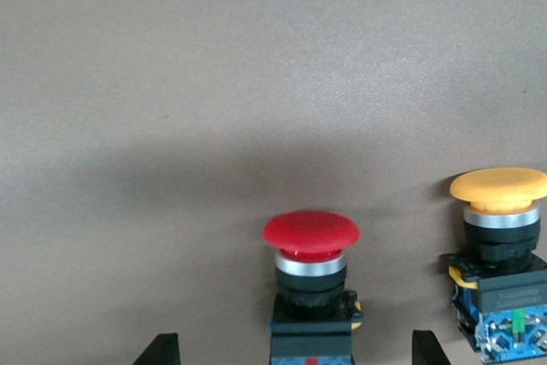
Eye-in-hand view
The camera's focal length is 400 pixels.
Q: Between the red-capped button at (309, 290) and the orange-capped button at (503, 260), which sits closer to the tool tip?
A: Nearer: the red-capped button
